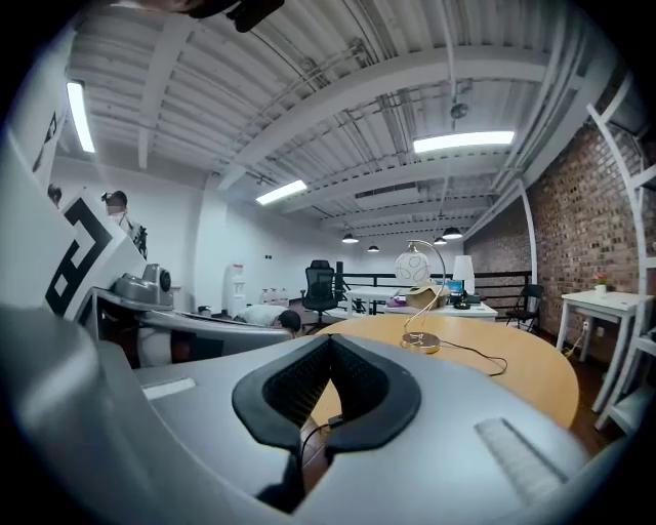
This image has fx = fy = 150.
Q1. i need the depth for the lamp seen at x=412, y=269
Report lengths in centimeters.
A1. The depth is 48.1 centimeters.

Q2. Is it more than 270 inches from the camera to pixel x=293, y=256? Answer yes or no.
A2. no

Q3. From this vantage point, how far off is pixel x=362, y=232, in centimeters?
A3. Pixel x=362, y=232 sits about 547.6 centimeters away.

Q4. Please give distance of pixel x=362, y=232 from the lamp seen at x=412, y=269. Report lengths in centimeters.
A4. Roughly 517.4 centimeters in a straight line.

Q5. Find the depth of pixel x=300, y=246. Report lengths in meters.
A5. Around 4.922 meters.

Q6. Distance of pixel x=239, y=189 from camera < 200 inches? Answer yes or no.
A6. yes

